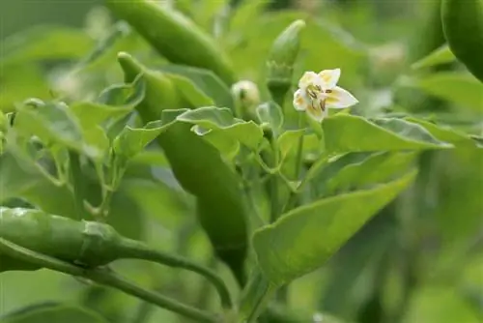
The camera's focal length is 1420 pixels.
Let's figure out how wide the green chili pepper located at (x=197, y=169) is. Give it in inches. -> about 0.6 in
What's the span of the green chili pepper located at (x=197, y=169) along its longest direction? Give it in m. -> about 0.076 m
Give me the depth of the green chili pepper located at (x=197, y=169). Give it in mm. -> about 423 mm
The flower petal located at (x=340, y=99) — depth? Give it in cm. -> about 39.6 cm
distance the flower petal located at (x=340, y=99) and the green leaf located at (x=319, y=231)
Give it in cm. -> about 4.2 cm
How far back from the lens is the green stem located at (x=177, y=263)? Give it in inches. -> about 16.1 in
